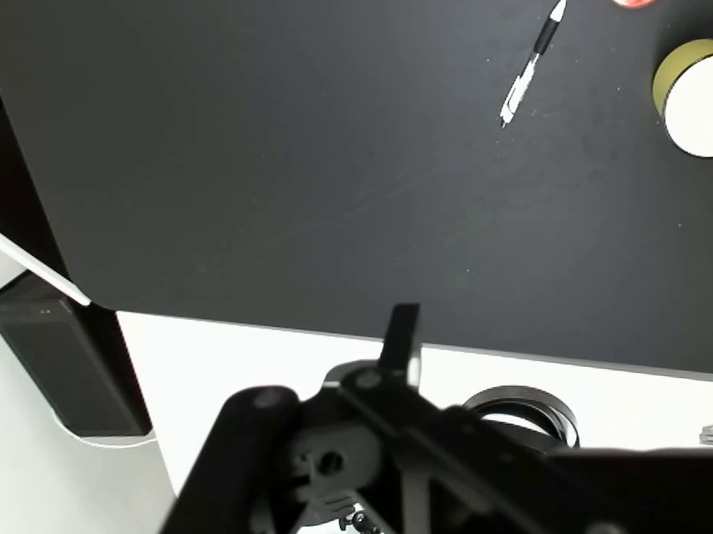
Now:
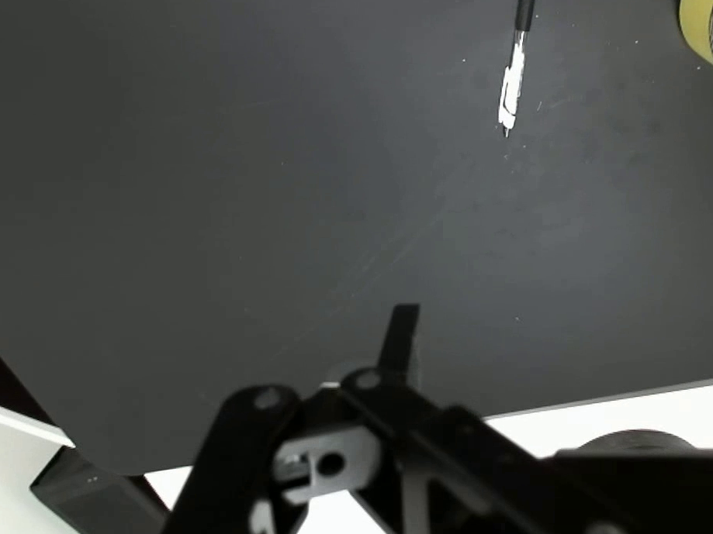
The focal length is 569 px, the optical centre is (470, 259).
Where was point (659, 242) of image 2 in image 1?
[593, 244]
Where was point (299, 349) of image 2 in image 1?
[287, 244]
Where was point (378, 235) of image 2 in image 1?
[379, 172]
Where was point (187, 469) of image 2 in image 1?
[158, 317]
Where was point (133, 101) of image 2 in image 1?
[219, 7]
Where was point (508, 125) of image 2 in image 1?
[506, 119]
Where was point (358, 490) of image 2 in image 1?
on the gripper
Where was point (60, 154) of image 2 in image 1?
[143, 29]
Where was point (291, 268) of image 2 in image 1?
[301, 178]
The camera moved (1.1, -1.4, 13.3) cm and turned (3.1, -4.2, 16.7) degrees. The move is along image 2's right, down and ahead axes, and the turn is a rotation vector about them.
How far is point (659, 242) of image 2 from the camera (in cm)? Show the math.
In image 1: (593, 244)
Lens distortion: small
Without the rotation = (593, 244) rotated by (-3.1, 4.2, -16.7) degrees = (631, 233)
Parallax in x = 631 - 659 = -28 px
Pixels from centre = 631 - 470 = 161 px
Depth = (focal length * move right - pixels from centre * move ahead) / parallax = (569 * 1.1 - 161 * 13.3) / (-28) = (625.9 - 2141.3) / (-28) = -1515.4 / (-28) = 54.1 cm
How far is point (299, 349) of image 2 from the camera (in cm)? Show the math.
In image 1: (287, 244)
Lens distortion: small
Without the rotation = (287, 244) rotated by (-3.1, 4.2, -16.7) degrees = (339, 321)
Parallax in x = 339 - 299 = 40 px
Pixels from centre = 339 - 470 = -131 px
Depth = (focal length * move right - pixels from centre * move ahead) / parallax = (569 * 1.1 - (-131) * 13.3) / 40 = (625.9 - (-1742.3)) / 40 = 2368.2 / 40 = 59.2 cm
